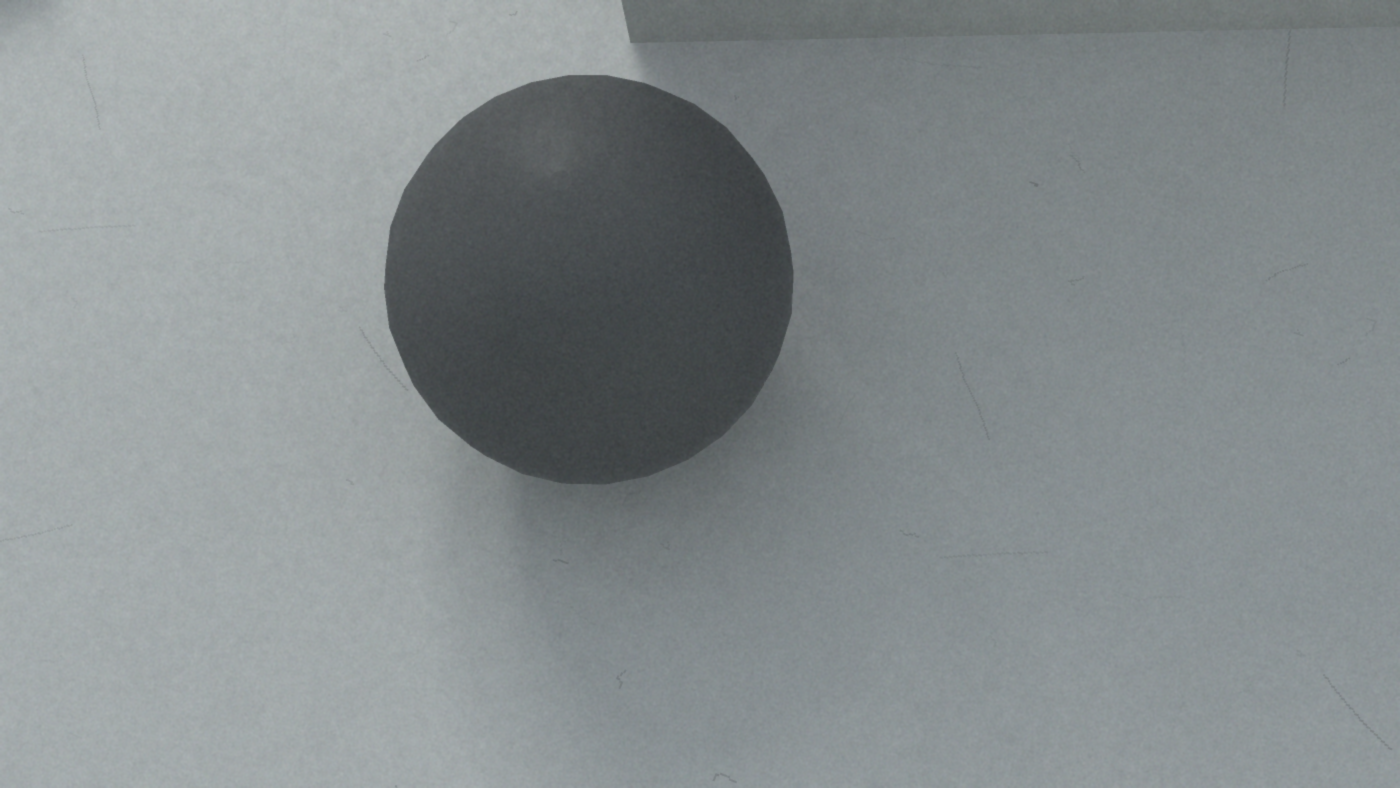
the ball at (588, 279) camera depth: 32.4 cm
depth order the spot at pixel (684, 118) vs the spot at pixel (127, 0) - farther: The spot at pixel (127, 0)
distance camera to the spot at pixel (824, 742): 35.2 cm
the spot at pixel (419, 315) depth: 33.5 cm
